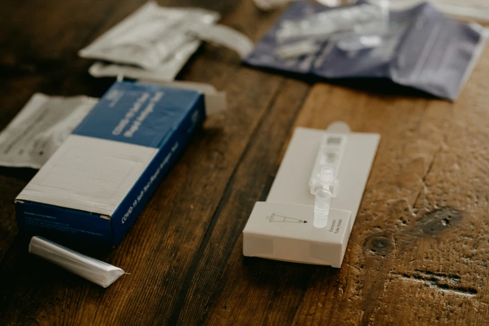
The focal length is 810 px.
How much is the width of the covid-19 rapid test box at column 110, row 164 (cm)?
7 cm

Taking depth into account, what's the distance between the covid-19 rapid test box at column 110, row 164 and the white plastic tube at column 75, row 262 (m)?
0.08 m

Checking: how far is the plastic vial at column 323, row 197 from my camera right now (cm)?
50 cm

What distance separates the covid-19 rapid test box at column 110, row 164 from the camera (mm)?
545 mm

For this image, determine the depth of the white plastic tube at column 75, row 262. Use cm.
50 cm

